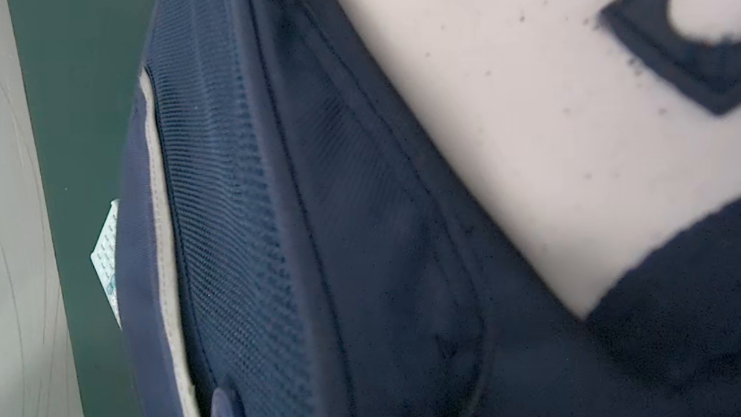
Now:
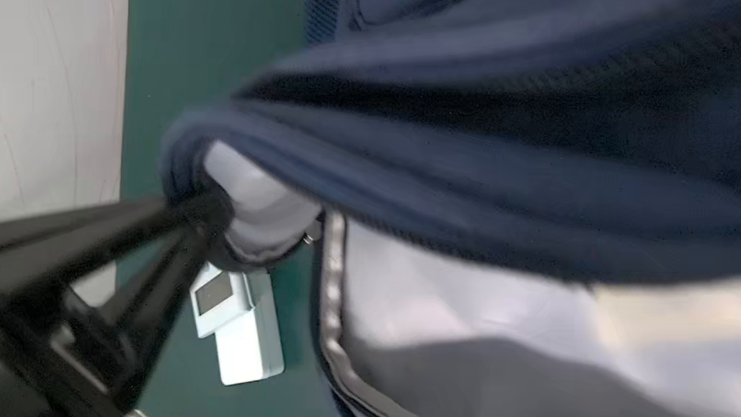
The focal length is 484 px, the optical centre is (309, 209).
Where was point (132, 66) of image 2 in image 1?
[46, 165]
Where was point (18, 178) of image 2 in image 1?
out of view
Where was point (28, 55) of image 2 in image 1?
out of view
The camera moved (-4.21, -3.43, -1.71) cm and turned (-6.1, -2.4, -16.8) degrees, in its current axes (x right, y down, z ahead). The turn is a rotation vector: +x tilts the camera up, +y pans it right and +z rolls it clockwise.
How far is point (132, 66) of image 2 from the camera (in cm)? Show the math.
Same point in image 1: (46, 165)
Lens distortion: small, but non-square pixels can throw off triangulation
Estimated depth ~ 65.5 cm
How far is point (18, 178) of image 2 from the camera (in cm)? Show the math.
Same point in image 1: out of view, so can't triangulate
Estimated depth ~ 61.6 cm
